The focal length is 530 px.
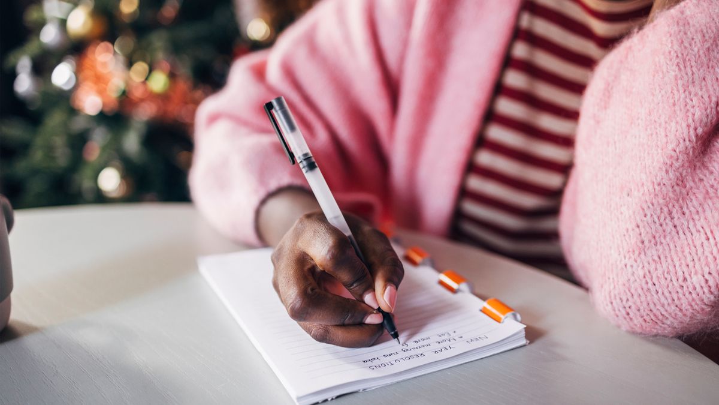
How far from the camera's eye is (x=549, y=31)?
0.67m

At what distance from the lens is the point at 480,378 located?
359mm

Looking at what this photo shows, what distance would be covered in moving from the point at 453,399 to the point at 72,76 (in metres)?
1.33

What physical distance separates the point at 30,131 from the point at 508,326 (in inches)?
56.5

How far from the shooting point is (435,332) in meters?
0.40

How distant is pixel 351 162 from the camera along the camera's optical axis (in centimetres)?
73

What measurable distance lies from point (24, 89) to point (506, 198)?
1.27 metres

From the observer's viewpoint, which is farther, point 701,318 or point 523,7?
point 523,7

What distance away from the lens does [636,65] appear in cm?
44

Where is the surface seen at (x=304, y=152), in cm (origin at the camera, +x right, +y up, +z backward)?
(-4, 4, -42)

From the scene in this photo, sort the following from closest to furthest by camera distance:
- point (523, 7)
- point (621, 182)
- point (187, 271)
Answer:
point (621, 182) < point (187, 271) < point (523, 7)

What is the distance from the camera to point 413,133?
71cm

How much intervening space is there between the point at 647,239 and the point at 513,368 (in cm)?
14

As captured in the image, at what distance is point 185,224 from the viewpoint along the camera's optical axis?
67 centimetres

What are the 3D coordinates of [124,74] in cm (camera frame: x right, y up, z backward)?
(-60, 32, -134)

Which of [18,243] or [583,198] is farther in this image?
[18,243]

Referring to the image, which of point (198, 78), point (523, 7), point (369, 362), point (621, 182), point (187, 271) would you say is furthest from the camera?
point (198, 78)

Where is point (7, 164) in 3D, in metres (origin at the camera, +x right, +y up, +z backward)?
(-1.05, 0.11, -1.58)

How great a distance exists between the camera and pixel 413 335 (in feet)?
1.30

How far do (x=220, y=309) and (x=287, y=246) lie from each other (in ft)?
0.30

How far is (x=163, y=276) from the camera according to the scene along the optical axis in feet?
1.71

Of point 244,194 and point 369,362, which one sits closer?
point 369,362

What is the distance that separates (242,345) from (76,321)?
0.15m
